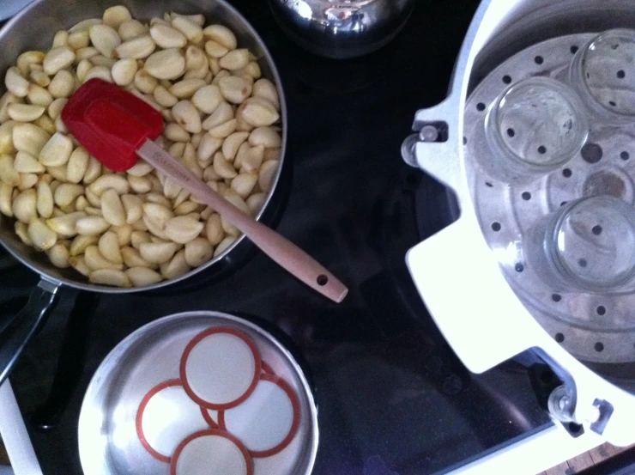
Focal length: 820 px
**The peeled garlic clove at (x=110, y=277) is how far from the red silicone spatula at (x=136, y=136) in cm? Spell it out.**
eleven centimetres

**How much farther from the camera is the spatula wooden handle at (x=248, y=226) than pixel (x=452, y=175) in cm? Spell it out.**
nine centimetres

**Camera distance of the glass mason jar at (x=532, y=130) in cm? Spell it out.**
sixty-four centimetres

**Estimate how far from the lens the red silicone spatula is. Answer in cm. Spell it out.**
sixty-three centimetres

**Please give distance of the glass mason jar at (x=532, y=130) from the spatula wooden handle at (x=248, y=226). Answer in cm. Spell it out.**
twenty-three centimetres

